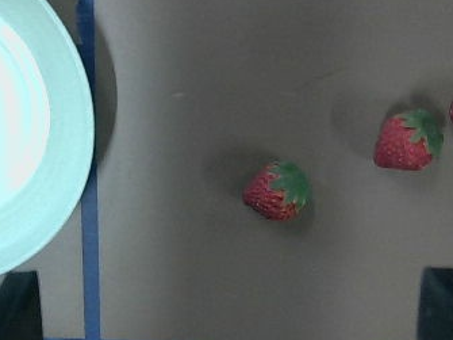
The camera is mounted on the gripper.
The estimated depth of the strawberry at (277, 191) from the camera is 32.8 cm.
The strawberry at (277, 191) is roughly 2.9 cm across.
